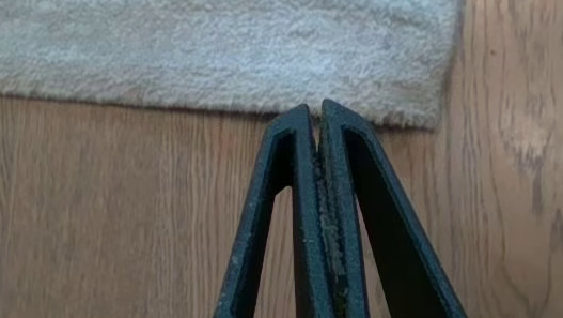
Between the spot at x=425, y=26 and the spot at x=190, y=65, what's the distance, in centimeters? 19.7 centimetres.
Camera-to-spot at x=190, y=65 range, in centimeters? 57.8 centimetres.
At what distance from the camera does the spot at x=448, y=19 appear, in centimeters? 57.7 centimetres.
